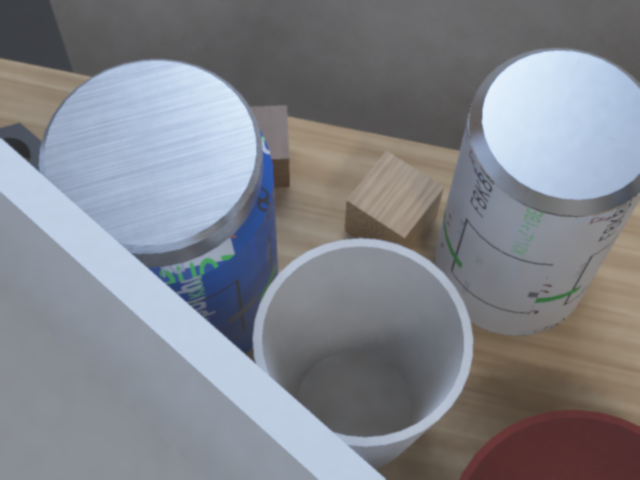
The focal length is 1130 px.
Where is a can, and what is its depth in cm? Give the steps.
Pixel: (540, 187)
Endpoints: (455, 171), (630, 215)
Apparent size = sqrt((630 - 455)**2 + (215 - 171)**2) = 180 px
Physical size ~ 6.3 cm
Depth = focal length * physical size / apparent size = 1130 * 6.3 / 180 = 39.5 cm
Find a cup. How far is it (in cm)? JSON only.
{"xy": [366, 342], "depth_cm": 46.0}
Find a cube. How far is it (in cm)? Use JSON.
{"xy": [393, 203], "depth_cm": 46.9}
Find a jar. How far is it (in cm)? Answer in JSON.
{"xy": [174, 182], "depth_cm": 36.6}
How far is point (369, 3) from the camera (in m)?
0.954
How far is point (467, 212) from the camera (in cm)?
40.8
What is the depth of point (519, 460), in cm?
43.3
